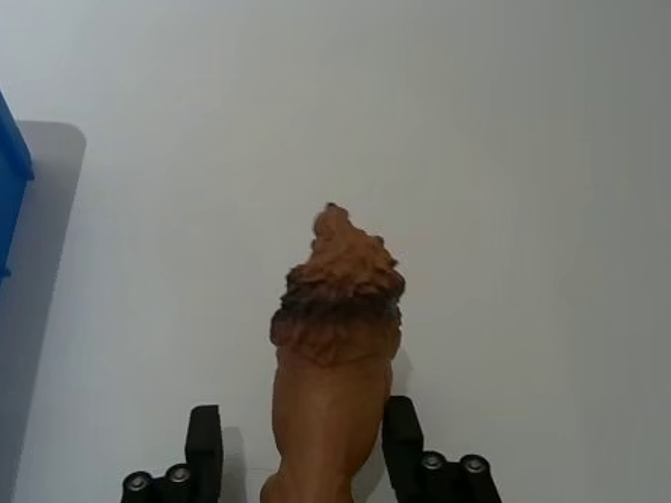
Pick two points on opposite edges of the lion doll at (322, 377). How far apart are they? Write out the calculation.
True size ≈ 3.0 cm
Edges: (275, 368), (389, 391)
Size in pixels = √((389 - 275)² + (391 - 368)²) = 116 px
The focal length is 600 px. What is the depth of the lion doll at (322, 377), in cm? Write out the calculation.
Depth = focal length · true size / size in pixels = 600 · 3.0 / 116 = 15.5 cm
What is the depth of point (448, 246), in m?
0.228
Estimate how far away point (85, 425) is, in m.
0.191
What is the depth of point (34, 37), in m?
0.294
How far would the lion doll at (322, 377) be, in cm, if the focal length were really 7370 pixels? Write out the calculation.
Depth = focal length · true size / size in pixels = 7370 · 3.0 / 116 = 190.6 cm
